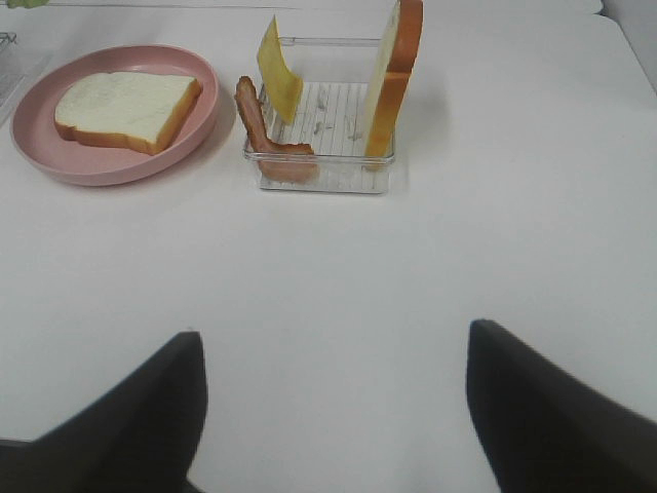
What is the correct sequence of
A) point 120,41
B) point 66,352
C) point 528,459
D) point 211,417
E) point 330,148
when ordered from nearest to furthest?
point 528,459, point 211,417, point 66,352, point 330,148, point 120,41

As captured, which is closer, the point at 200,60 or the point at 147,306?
the point at 147,306

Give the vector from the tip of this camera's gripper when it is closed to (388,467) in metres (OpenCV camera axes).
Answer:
(0.037, 0.119, 0.204)

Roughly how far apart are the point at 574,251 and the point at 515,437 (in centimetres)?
37.2

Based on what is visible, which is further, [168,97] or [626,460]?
[168,97]

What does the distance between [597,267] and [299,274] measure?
0.788 feet

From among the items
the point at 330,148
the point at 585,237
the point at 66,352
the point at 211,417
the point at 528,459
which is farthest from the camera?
the point at 330,148

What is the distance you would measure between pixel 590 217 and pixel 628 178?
0.221 ft

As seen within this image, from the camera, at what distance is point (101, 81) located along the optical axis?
0.551 metres

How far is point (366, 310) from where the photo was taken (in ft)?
1.300

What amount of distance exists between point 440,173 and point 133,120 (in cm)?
30.4

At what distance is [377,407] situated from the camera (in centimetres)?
34.9

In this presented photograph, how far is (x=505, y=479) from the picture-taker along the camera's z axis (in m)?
0.102

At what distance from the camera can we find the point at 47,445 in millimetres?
74

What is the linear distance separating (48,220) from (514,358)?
1.529 ft

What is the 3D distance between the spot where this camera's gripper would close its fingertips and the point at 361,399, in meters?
0.249

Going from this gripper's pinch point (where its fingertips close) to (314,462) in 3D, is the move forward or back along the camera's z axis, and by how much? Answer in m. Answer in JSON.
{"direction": "forward", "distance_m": 0.208}

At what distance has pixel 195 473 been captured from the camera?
32.7 cm

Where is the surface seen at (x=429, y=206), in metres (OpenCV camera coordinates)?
(0.090, -0.019, 0.462)

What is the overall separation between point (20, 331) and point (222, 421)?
17.8 cm

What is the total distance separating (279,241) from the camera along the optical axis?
0.441 meters

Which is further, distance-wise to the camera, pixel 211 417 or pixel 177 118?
pixel 177 118

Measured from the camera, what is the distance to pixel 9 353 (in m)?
0.383

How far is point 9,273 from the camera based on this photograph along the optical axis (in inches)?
16.86

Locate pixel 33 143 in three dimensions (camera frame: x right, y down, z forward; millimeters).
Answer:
(-291, -83, 511)

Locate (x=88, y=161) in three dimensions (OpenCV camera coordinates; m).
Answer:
(-0.233, -0.064, 0.503)

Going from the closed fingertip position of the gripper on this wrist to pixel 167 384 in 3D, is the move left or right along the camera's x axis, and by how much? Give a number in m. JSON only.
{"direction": "left", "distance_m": 0.029}
